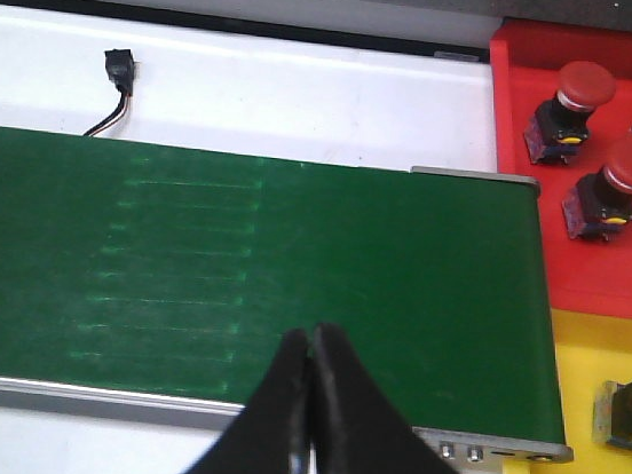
**What is the distance between the camera and pixel 28,13? Report lengths in mm.**
about 483 millimeters

**Estimate the camera's range to pixel 511,421. Report lengths in mm.**
about 275 millimeters

**Estimate, in the real 3D scene, the distance from pixel 511,421 to pixel 424,236. Report lengths in mm.**
about 104 millimeters

**Please determine how far apart pixel 28,13 and pixel 30,420 are. Report lengths in mm.**
about 347 millimeters

**What's the camera's distance to pixel 617,33? Report lengths in mm.**
about 436 millimeters

**What's the depth to pixel 30,420? Report lengths in mm.**
about 327 millimeters

**Please report the distance between the lens and pixel 31,133. Report lengths in mm.**
about 338 millimeters

**If you measured straight from pixel 617,33 to pixel 237,361 with a ruler, what would you get? Report lengths in mm.**
about 381 millimeters

